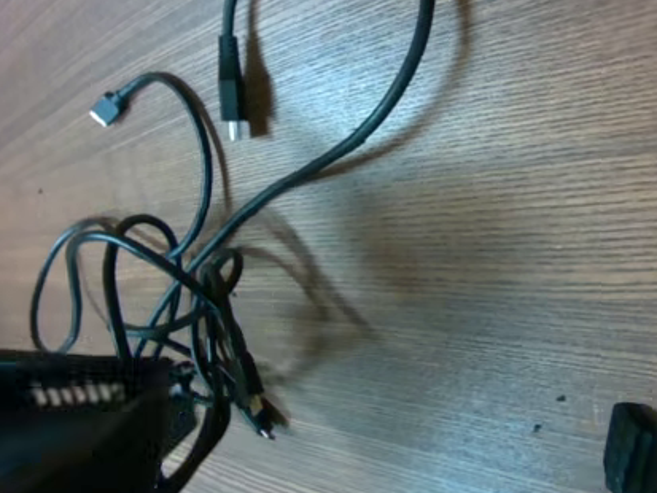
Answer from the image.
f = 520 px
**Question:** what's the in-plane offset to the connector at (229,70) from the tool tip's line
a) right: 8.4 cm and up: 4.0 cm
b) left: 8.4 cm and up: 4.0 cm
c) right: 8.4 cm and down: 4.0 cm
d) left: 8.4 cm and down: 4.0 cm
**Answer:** b

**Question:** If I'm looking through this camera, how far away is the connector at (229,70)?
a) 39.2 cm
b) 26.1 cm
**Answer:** b

